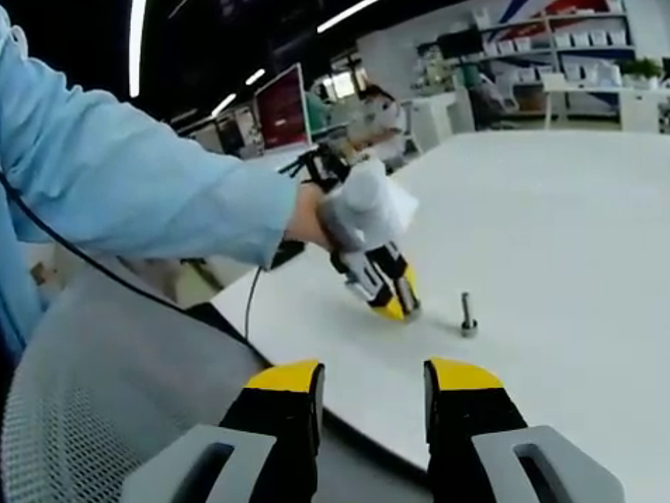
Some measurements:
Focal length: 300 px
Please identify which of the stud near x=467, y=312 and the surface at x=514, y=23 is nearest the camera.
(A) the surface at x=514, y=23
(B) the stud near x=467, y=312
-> B
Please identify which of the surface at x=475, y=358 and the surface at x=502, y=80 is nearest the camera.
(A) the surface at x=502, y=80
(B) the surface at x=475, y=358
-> B
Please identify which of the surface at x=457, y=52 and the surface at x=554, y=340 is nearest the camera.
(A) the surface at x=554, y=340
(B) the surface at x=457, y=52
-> A
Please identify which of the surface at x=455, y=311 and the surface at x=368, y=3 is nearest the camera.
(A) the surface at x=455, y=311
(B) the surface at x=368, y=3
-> A
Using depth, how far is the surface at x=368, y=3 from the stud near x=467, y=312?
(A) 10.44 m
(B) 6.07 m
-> B
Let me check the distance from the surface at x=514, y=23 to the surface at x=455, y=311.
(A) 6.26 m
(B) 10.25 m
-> A
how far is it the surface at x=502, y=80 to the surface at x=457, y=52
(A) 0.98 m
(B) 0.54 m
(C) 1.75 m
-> C
